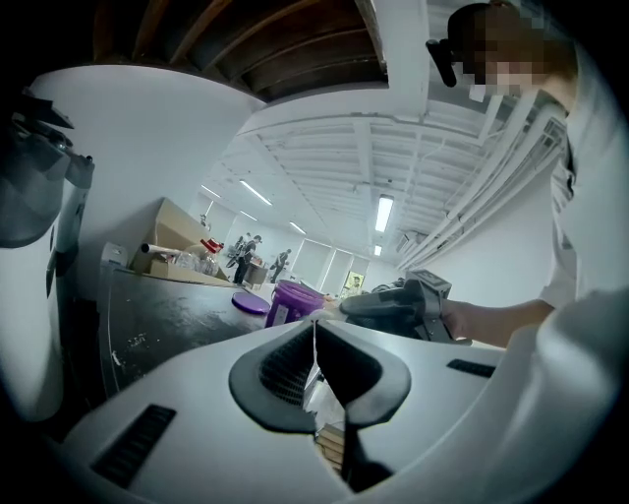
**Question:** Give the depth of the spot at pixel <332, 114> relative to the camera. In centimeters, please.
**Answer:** around 107.5 cm

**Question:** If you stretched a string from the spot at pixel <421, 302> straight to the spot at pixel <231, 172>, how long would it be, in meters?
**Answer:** around 4.617 m

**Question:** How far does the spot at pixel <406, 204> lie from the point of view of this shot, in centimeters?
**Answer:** around 225.2 cm

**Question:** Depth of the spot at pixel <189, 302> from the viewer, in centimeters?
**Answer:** around 34.8 cm

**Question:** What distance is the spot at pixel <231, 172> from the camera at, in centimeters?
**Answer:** around 349.9 cm

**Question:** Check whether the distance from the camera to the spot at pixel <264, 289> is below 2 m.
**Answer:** no

